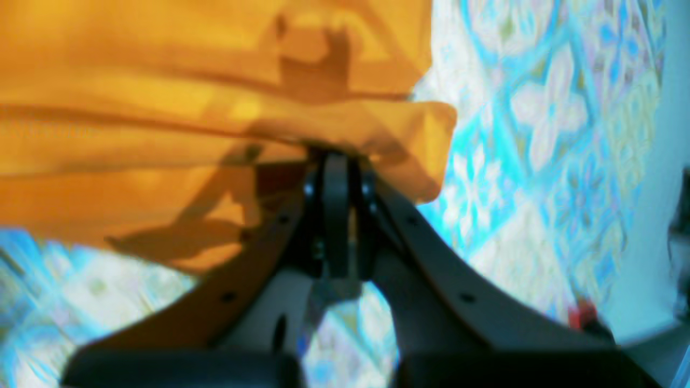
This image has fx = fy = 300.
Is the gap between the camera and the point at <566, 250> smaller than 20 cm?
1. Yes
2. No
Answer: 2
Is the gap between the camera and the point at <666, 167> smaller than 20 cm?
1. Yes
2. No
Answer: 2
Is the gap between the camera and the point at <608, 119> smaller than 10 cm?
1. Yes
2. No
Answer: 2
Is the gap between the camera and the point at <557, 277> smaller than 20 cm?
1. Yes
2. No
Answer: 2
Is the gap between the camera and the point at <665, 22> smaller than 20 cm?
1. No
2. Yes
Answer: 1
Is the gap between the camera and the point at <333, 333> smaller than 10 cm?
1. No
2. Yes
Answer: 1
